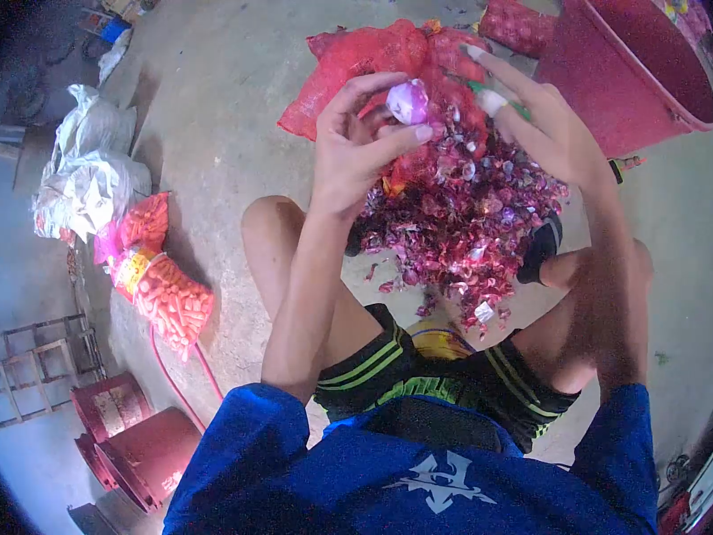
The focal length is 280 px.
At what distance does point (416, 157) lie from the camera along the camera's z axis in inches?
24.52

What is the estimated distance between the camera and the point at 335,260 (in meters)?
0.290

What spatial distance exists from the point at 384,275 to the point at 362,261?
7.8 cm

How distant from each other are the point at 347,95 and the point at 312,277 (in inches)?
7.08

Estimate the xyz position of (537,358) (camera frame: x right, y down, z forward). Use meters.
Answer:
(0.260, 0.132, 0.321)

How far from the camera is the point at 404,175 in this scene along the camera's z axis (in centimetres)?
66.5

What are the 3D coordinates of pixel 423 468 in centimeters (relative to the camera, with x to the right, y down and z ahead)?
(7.1, 22.1, 23.7)

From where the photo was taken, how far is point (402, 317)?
0.814m

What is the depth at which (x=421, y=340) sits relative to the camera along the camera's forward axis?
0.612 meters

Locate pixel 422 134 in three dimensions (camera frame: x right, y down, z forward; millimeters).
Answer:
(53, -110, 204)

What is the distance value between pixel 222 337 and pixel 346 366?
0.841 meters

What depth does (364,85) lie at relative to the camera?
193 millimetres

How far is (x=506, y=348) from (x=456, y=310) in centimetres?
38.4

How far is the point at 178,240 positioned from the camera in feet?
4.295

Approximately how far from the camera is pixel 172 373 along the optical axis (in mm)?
1163

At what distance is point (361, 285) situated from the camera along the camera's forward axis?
2.788ft
